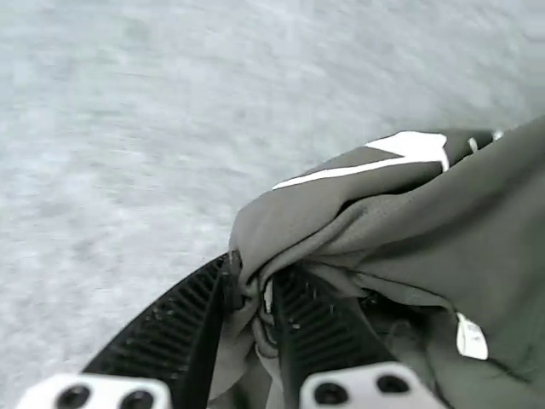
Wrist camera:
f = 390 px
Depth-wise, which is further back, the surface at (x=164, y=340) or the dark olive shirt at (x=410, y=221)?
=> dark olive shirt at (x=410, y=221)
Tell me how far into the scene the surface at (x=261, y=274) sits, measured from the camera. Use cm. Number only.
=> 12.4
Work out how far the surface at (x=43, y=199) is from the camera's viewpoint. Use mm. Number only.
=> 235
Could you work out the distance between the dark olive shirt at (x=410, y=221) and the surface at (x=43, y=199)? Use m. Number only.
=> 0.209
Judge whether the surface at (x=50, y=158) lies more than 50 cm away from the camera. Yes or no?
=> no
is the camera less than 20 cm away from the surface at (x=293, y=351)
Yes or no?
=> yes
